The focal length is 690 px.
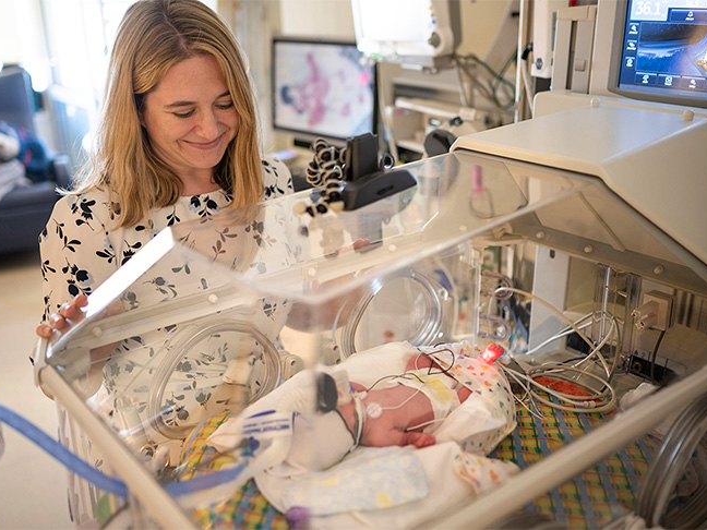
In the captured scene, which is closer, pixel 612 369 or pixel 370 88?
pixel 612 369

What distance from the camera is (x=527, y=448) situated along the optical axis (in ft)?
3.83

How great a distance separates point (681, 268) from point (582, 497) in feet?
1.51

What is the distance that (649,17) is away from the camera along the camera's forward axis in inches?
54.8

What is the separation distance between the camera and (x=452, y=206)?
1232 millimetres

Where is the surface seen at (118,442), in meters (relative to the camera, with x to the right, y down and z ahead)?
(-0.31, 0.24, 0.93)

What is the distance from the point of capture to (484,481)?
973mm

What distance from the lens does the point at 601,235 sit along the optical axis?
4.40 ft

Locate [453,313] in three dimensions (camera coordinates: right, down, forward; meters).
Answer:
(0.23, 0.11, 1.62)

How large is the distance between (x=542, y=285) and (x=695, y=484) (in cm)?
55

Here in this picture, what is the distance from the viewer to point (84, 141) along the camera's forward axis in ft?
6.09

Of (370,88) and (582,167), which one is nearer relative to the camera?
(582,167)

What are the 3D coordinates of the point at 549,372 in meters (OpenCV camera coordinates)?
(0.42, 0.23, 1.48)

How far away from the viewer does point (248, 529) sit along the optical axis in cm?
95

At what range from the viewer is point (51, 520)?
2.14m

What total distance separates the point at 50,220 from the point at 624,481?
3.85ft

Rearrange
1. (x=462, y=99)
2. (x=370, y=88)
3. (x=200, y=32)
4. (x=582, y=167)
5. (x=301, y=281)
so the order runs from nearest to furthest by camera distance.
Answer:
(x=301, y=281) < (x=582, y=167) < (x=200, y=32) < (x=462, y=99) < (x=370, y=88)

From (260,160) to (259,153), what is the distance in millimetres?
18

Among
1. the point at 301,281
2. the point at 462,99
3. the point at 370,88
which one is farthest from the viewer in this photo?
the point at 370,88

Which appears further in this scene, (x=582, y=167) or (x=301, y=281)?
(x=582, y=167)

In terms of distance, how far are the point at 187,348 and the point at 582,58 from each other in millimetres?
1055

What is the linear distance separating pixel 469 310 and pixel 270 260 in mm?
717

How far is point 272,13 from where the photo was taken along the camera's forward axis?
4.48 m
